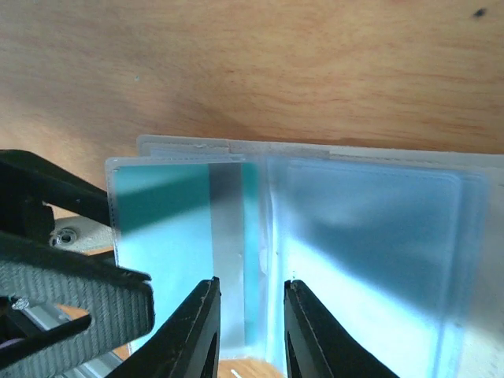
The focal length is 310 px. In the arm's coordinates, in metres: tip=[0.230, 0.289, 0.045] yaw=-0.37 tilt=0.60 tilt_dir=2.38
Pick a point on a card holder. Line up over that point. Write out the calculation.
Card holder: pixel (382, 239)
Going straight down, the gripper lands at: (296, 256)
Gap right in the picture ≈ 0.031 m
Gap up in the picture ≈ 0.014 m
Picture right, in the arm's axes = (cos(yaw), sin(yaw)) = (cos(-0.37), sin(-0.37)) = (0.932, -0.362)
Picture up, in the arm's axes = (-sin(yaw), cos(yaw)) = (0.362, 0.932)
Move = gap right × picture right + gap up × picture up = 0.031 × (0.932, -0.362) + 0.014 × (0.362, 0.932) = (0.034, 0.002) m
New position = tip + move = (0.230, 0.289) + (0.034, 0.002) = (0.264, 0.291) m
Distance to move = √(0.034² + 0.002²) = 0.034 m
Already lined up (within 0.02 m)? 0.034 ≥ 0.02, so no
